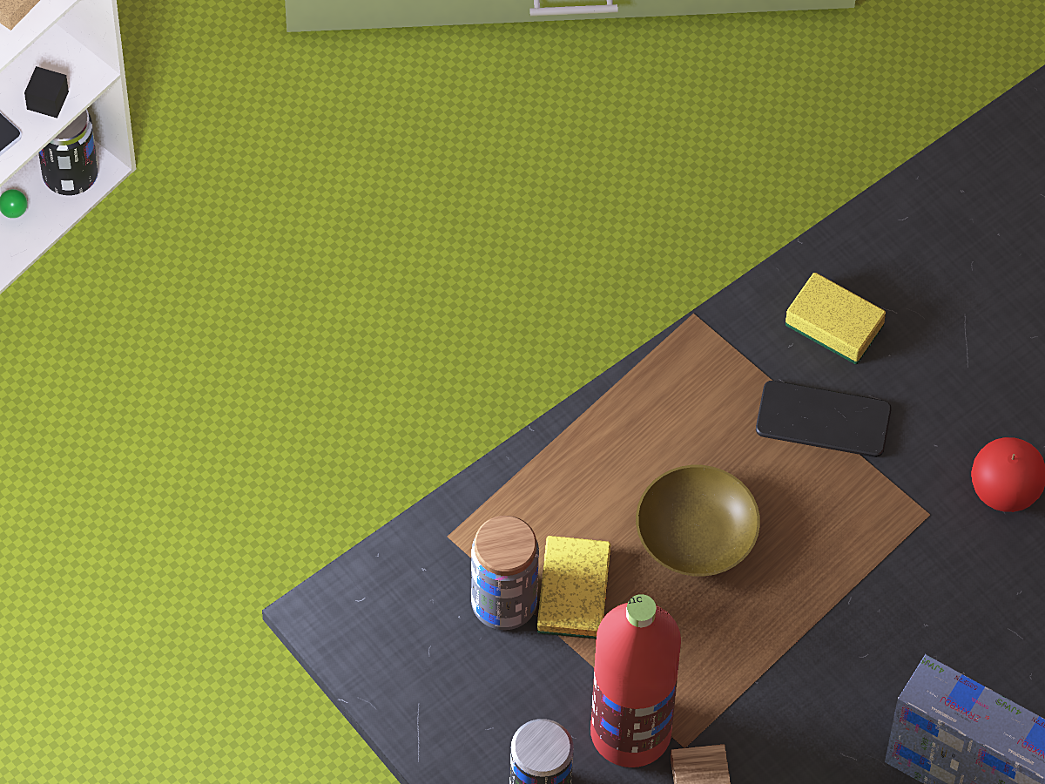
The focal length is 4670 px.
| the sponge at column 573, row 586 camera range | 5.1 m. |
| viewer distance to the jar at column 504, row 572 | 5.0 m. |
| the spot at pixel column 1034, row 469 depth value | 5.1 m. |
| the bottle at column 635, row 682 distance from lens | 4.8 m. |
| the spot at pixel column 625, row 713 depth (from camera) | 4.9 m. |
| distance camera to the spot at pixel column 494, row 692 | 5.1 m. |
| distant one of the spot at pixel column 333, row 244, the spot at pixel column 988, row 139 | The spot at pixel column 333, row 244. |
